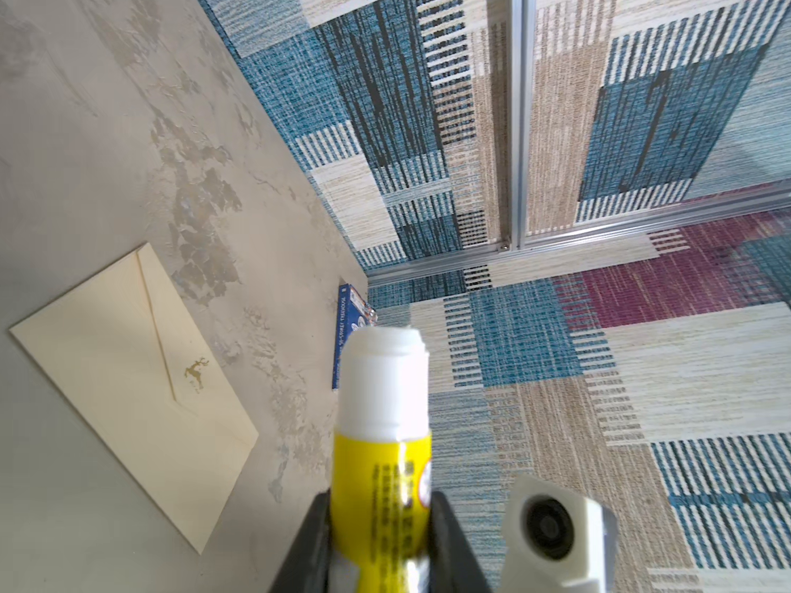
Which way would a fan aimed from the envelope at the blue printed book push the air, left or right as seen by the camera?
right

If the robot finishes with the blue printed book and moves on to the envelope, is its sideways motion in the image to the right or left?
left

